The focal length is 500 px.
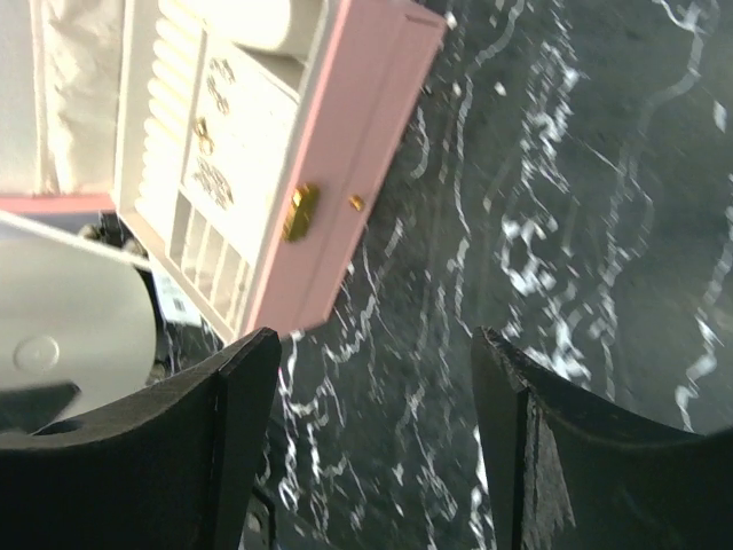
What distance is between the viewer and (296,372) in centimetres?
44.1

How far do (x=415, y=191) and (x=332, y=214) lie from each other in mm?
53

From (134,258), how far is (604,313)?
48.5 centimetres

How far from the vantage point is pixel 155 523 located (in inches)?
2.87

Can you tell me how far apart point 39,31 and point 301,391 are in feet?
1.044

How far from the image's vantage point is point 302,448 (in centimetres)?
46.2

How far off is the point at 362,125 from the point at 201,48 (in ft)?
0.363

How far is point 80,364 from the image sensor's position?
20.64 inches

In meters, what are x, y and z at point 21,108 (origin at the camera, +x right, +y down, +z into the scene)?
(-0.229, -0.111, 0.343)

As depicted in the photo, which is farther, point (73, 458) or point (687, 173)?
point (687, 173)

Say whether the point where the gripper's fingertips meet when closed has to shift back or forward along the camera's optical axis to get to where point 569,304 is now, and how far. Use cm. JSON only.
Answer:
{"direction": "forward", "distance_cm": 10.8}

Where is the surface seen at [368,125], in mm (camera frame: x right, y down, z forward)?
(1, -83, 277)

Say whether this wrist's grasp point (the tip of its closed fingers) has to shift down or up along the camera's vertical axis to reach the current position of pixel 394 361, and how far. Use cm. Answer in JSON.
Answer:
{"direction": "down", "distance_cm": 4.3}

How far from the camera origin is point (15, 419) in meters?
0.366

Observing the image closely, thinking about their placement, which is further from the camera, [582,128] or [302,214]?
[302,214]

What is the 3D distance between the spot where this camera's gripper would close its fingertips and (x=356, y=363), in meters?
0.239

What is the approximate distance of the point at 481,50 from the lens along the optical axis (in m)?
0.259

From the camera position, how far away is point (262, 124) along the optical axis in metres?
0.274

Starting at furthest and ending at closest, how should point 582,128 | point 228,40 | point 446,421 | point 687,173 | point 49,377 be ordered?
1. point 49,377
2. point 446,421
3. point 228,40
4. point 582,128
5. point 687,173

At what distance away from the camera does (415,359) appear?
13.44 inches

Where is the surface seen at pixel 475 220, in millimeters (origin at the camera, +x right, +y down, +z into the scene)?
(64, -32, 285)

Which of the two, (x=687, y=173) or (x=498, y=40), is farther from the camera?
(x=498, y=40)

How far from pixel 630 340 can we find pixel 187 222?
29.5 centimetres

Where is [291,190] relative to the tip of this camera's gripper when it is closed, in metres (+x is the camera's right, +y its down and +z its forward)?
(-0.041, -0.064, 0.121)

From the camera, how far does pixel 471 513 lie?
13.37 inches

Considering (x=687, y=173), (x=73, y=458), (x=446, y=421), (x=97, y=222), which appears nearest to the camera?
(x=73, y=458)

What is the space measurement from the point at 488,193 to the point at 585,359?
0.105 metres
